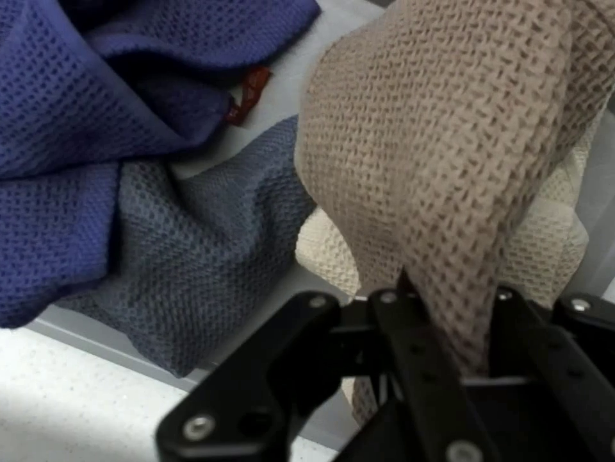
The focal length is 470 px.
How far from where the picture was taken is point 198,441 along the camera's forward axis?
0.082 metres

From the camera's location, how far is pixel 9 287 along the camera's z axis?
0.787ft

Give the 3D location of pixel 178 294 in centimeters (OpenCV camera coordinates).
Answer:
(-7.3, 3.6, 27.5)

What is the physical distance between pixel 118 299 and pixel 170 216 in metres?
0.055

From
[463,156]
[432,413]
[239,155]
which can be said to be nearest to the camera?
[432,413]

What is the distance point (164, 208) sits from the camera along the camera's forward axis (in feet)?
0.844

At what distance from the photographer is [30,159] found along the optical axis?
0.233 meters

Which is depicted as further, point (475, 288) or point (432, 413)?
point (475, 288)

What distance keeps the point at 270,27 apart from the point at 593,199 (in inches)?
8.45

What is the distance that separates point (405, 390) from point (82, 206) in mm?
219

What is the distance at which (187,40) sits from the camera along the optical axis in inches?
10.44

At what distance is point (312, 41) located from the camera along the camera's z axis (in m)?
0.268

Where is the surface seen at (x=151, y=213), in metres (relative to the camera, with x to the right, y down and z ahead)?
(-0.082, -0.009, 0.256)

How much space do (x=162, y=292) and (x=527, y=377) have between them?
219 mm

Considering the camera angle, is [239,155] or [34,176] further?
[239,155]

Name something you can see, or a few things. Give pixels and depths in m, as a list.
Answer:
- grey-blue towel (202, 250): 0.258 m

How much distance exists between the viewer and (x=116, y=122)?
228 mm

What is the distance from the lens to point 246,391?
0.093m
